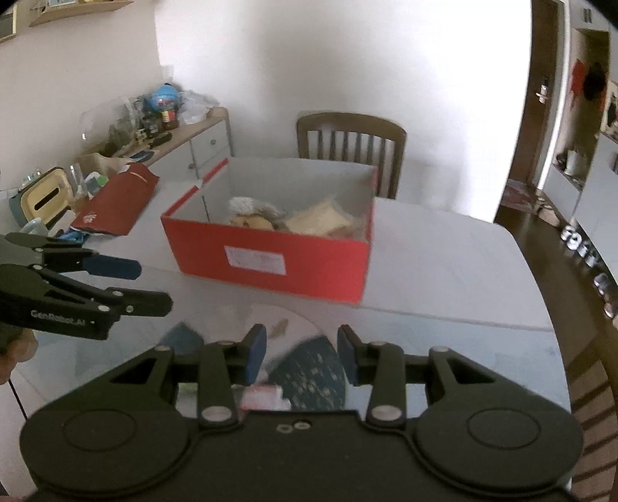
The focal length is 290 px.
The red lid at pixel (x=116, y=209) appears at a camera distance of 0.545 m.
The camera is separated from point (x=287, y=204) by 0.539 m.
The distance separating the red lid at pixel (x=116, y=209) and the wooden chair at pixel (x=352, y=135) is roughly 0.940 m.
